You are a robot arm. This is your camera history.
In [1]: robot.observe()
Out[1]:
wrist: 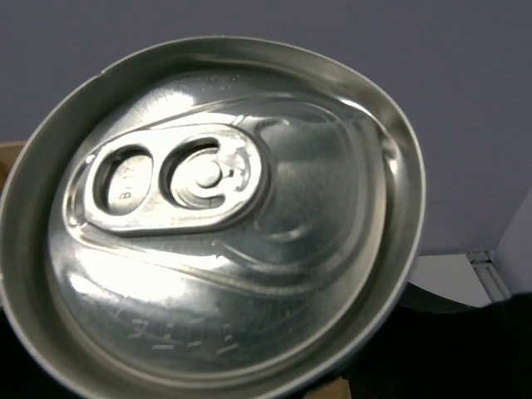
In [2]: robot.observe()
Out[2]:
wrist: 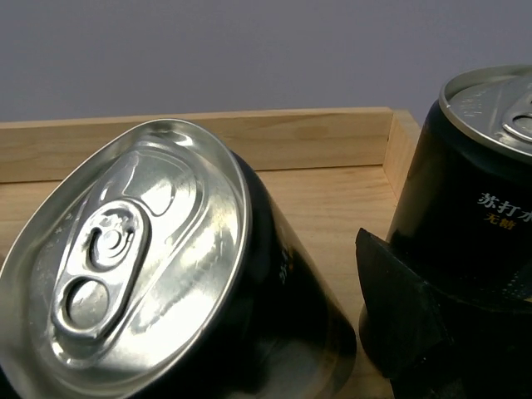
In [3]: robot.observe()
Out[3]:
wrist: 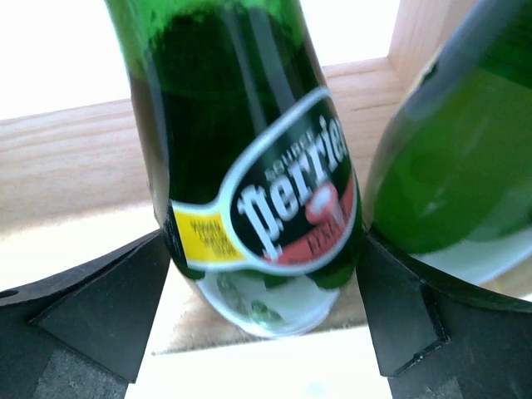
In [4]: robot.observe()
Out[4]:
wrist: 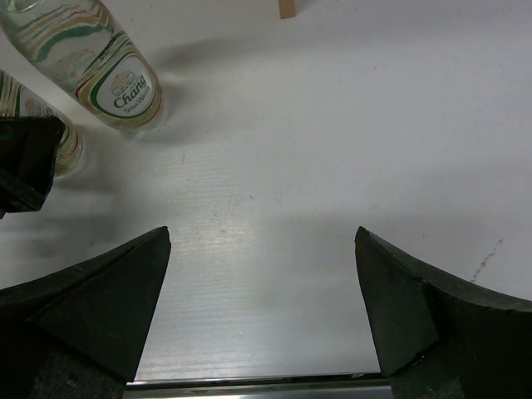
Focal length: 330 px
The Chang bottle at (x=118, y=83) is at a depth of 244 millimetres.
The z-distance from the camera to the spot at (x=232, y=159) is 290 millimetres.
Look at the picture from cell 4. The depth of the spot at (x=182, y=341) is 251 millimetres.
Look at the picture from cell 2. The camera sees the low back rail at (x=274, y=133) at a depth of 272 millimetres.
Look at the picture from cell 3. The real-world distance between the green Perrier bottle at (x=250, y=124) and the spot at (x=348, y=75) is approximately 206 millimetres.
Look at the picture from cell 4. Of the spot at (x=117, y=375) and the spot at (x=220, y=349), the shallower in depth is the spot at (x=117, y=375).
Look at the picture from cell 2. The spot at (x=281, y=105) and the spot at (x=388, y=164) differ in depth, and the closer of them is the spot at (x=388, y=164).
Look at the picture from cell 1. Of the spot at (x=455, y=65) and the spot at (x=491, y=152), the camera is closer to the spot at (x=455, y=65).
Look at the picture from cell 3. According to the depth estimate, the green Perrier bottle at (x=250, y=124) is 84 millimetres from the camera.
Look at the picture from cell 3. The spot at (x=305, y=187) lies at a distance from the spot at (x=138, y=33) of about 58 millimetres.
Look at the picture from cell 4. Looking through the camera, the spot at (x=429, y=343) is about 78 millimetres away.
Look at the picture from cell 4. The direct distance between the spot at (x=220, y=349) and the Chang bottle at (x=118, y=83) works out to 215 millimetres.
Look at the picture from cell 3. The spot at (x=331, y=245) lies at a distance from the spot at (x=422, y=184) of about 36 millimetres.
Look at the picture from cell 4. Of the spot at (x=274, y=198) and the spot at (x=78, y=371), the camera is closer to the spot at (x=78, y=371).
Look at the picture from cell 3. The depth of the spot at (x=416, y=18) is 214 millimetres.
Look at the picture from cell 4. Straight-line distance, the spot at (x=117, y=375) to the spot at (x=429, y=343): 92 millimetres.
